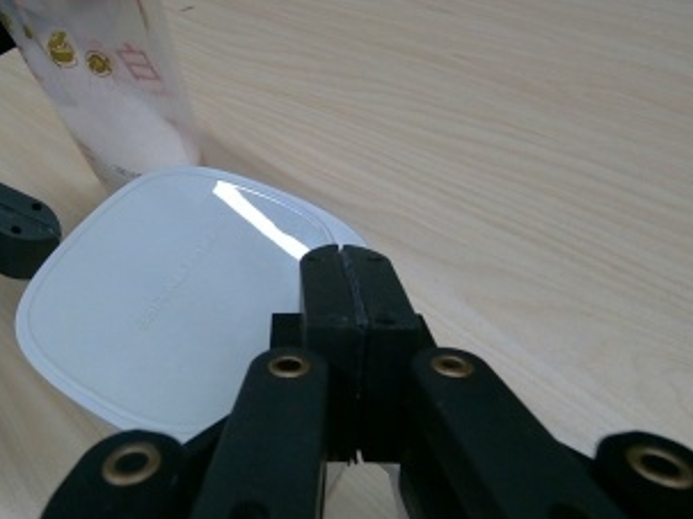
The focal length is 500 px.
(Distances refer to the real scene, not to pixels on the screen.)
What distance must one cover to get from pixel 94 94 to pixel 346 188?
0.495 ft

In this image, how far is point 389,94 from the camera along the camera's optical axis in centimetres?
36.2

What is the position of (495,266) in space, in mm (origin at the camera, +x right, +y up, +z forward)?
(76, -3, 265)

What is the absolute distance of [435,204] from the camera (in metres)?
0.294

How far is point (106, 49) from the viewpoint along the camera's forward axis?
19.3 cm

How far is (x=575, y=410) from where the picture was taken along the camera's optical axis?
0.714 feet

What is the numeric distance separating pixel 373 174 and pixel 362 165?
1.1 centimetres

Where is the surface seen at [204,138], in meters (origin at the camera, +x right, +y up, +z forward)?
(-0.102, 0.087, 0.348)

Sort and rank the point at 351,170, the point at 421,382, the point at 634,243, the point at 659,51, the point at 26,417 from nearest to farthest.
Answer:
the point at 421,382, the point at 26,417, the point at 634,243, the point at 351,170, the point at 659,51

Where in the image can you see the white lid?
[172, 296]

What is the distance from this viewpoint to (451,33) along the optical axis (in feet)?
1.336

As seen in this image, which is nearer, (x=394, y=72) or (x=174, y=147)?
(x=174, y=147)

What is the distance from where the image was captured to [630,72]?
0.358 m

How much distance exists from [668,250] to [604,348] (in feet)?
0.233

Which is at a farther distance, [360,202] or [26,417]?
[360,202]

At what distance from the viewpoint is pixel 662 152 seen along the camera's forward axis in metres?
0.308

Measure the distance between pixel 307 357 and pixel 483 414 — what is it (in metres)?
0.025

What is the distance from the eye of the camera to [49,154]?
1.148 feet
